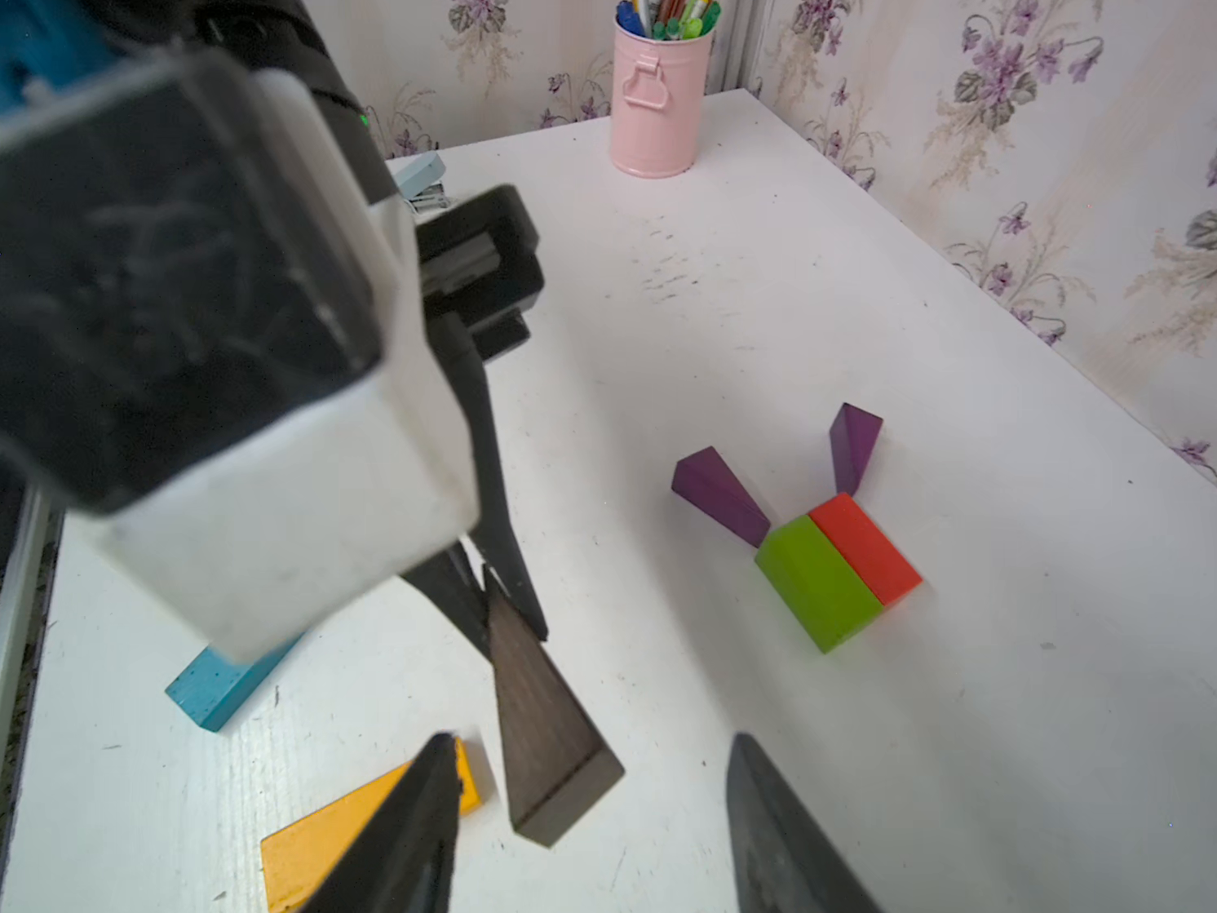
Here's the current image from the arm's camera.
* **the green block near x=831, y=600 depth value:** 285 millimeters
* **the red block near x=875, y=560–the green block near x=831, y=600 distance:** 37 millimeters
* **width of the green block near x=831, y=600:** 38 millimeters
